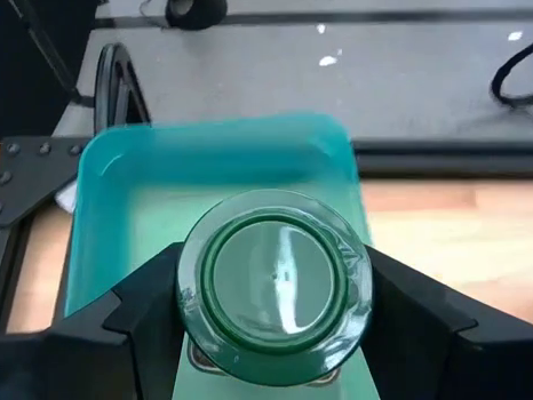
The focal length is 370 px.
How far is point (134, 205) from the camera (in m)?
0.221
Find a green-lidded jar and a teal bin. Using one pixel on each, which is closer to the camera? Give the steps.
Green-lidded jar: at (275, 276), depth ≈ 7.8 cm
Teal bin: at (160, 172), depth ≈ 20.7 cm
Compare the depths: 7.8 < 20.7
Closer: green-lidded jar
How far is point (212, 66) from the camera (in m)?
1.386
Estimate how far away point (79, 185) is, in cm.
16.6
